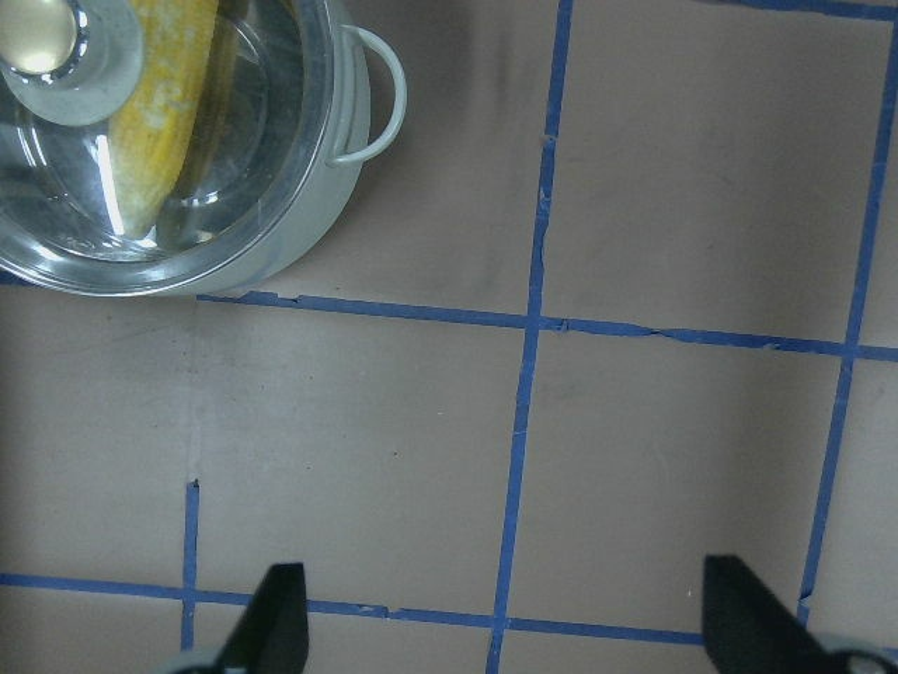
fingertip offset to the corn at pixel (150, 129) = Left: 18.7 centimeters, up: 15.3 centimeters, forward: 23.5 centimeters
